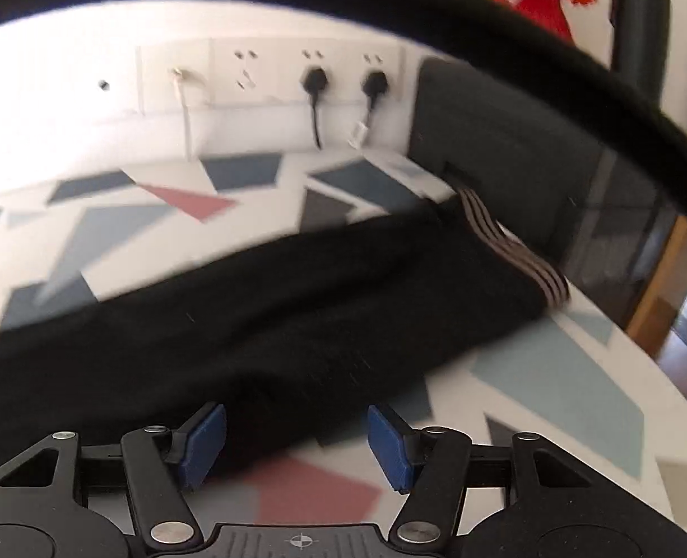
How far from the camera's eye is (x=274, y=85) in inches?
20.64

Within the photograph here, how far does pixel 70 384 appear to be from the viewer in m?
0.161

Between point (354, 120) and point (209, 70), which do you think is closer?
point (209, 70)

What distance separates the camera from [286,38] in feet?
1.616

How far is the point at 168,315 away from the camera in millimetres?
210

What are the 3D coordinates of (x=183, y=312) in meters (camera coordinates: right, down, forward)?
(-0.088, 0.018, 0.214)

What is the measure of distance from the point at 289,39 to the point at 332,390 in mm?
500

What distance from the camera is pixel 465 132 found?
19.32 inches

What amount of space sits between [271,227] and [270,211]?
0.030m

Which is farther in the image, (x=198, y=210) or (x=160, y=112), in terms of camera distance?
(x=160, y=112)

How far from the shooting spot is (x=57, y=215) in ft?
0.951

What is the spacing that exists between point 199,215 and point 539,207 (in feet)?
1.155

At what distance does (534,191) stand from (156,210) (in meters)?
0.386

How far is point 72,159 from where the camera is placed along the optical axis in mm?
410

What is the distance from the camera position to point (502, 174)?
452 millimetres

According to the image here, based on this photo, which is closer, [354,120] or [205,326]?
[205,326]

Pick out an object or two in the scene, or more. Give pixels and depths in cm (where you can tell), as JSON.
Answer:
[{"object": "dark flask", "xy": [640, 10]}, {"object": "striped strip", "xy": [511, 245], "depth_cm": 33.2}, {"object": "garment", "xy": [232, 324], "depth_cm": 21.1}]

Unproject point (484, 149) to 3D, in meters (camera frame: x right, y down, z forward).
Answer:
(0.177, -0.159, 0.468)
